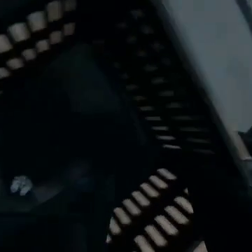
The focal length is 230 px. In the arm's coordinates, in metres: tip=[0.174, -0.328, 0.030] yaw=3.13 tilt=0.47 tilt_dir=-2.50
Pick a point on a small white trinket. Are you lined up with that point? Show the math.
Small white trinket: pixel (21, 185)
Spot straight below the gripper: (128, 154)
Error right in the picture ~ -0.058 m
Error up in the picture ~ -0.012 m
Picture right, in the arm's axes = (cos(yaw), sin(yaw)) = (cos(3.13), sin(3.13)) = (-1.000, 0.012)
Picture up, in the arm's axes = (-sin(yaw), cos(yaw)) = (-0.012, -1.000)
Move = error right * picture right + error up * picture up = -0.058 * (-1.000, 0.012) + (-0.012) * (-0.012, -1.000) = (0.058, 0.011) m
New position = tip + move = (0.174, -0.328) + (0.058, 0.011) = (0.232, -0.317) m
Distance to move = sqrt(0.058**2 + 0.011**2) = 0.059 m
Lined up (within 0.02 m)? 0.059 >= 0.02, so no
